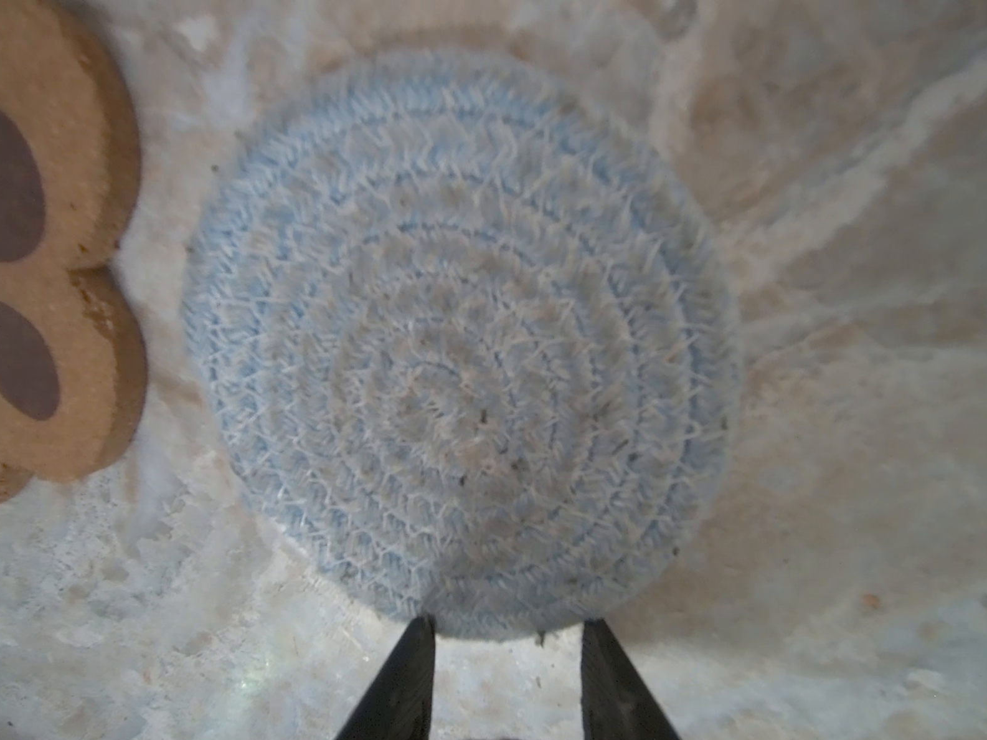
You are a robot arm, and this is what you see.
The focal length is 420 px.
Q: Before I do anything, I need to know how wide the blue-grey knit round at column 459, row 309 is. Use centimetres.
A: 11.5 centimetres
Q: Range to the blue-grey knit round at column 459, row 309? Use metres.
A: 0.082 metres
